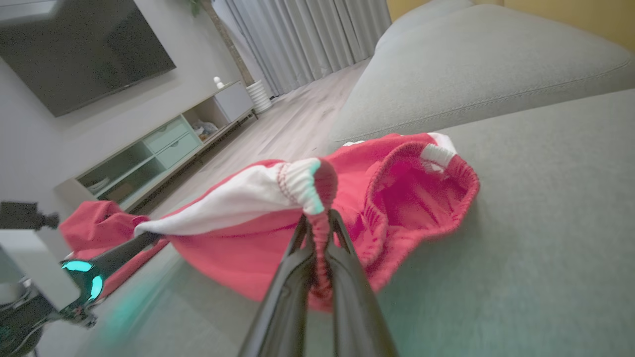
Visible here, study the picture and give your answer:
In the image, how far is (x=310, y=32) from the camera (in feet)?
10.69

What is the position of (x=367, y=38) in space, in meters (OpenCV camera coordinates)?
(0.637, -2.054, 3.106)

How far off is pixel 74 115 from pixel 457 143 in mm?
2571

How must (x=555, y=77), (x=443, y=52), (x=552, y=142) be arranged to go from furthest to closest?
(x=443, y=52) → (x=555, y=77) → (x=552, y=142)

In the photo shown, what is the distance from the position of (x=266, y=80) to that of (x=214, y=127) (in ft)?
5.45

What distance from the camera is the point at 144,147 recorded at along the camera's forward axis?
1911 mm

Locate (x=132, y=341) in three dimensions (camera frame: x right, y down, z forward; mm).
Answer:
(-184, 142, 235)

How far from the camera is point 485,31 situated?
60.8 centimetres

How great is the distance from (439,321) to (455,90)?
17.19 inches

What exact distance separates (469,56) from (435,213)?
1.690ft

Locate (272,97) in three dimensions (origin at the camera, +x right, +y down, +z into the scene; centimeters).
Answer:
(-74.3, -165.4, 398.2)

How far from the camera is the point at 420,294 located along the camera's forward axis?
0.15 meters

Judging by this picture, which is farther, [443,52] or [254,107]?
[254,107]

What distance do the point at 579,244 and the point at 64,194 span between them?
2414 millimetres

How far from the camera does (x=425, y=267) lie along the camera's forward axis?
0.520 feet

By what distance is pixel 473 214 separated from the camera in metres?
0.17

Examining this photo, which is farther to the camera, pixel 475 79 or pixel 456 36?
pixel 456 36

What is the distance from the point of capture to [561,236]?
0.14m

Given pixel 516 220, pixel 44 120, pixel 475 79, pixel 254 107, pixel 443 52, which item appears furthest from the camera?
pixel 254 107

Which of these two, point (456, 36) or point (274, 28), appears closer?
point (456, 36)

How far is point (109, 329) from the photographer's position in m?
0.27

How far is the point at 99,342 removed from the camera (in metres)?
0.26

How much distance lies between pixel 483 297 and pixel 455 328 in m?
0.02
